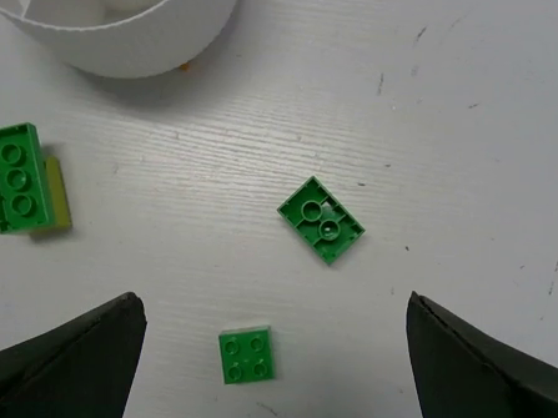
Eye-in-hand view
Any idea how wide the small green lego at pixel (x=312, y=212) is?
About 0.031 m
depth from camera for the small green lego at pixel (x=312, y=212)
About 0.312 m
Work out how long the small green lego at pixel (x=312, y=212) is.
About 0.049 m
